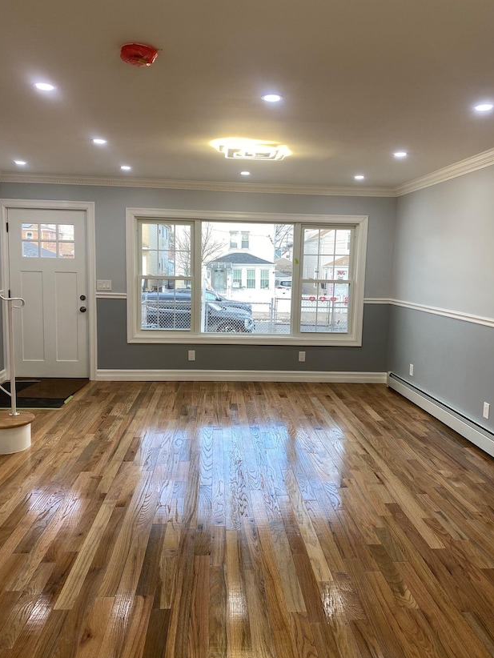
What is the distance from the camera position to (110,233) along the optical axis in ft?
16.9

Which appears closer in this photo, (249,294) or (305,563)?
(305,563)

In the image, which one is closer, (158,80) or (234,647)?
(234,647)

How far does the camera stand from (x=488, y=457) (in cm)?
339

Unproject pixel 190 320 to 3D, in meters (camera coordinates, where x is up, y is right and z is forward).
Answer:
(0.11, -0.71, 5.41)

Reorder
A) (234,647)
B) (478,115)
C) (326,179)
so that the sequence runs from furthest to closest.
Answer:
1. (326,179)
2. (478,115)
3. (234,647)

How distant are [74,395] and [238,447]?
2.23 metres

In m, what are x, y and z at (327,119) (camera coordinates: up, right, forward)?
(1.38, 0.53, 2.82)

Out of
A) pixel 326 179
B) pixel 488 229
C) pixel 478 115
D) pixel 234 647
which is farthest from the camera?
pixel 326 179

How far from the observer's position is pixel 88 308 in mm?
5247

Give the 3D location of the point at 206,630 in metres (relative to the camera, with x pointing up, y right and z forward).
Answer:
(-1.19, -0.16, 1.71)

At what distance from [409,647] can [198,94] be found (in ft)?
9.26

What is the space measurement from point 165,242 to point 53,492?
3331 mm

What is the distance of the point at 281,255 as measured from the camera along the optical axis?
5418 mm

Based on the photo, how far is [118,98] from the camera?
8.30 feet

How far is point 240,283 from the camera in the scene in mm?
5420

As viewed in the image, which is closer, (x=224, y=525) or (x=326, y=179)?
(x=224, y=525)

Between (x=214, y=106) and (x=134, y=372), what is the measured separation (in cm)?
354

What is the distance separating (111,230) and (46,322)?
1371 mm

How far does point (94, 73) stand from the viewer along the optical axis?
2.20m

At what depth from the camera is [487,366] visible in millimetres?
3533

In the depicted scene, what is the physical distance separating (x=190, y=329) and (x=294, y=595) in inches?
150

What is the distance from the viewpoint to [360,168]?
419cm
